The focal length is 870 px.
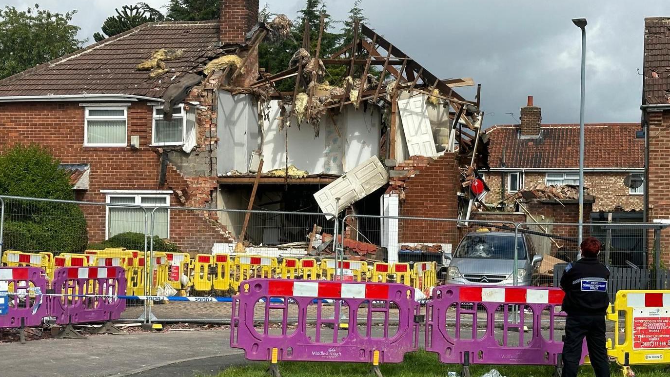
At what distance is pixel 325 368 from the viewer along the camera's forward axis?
9.99 metres

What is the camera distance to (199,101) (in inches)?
1035

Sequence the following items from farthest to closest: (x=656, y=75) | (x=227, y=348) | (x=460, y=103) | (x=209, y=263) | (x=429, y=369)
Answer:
(x=460, y=103)
(x=656, y=75)
(x=209, y=263)
(x=227, y=348)
(x=429, y=369)

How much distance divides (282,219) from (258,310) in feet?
27.9

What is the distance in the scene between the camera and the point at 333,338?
9.89 metres

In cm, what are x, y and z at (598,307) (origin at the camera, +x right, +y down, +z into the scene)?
(272, 123, 909)

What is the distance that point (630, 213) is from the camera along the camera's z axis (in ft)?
98.3

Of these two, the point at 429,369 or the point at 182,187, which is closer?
the point at 429,369

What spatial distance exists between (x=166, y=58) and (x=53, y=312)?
55.2 ft

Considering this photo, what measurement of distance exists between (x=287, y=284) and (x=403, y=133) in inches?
654

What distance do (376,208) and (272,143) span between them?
13.9 feet

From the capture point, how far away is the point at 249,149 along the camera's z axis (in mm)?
28989

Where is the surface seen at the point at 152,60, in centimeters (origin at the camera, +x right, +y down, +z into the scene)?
(-593, -417, 2814)

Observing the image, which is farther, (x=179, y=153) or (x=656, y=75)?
(x=179, y=153)

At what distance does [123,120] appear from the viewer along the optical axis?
86.8 ft

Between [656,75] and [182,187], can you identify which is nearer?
[656,75]

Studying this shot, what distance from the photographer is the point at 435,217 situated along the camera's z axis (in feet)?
82.4

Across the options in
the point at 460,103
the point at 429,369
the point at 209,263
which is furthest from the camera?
the point at 460,103

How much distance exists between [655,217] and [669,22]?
6.12 metres

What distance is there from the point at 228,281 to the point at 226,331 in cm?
386

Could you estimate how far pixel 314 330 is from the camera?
46.8ft

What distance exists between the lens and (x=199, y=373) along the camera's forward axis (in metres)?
9.71

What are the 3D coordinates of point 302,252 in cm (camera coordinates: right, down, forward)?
(-85, 164, 2247)
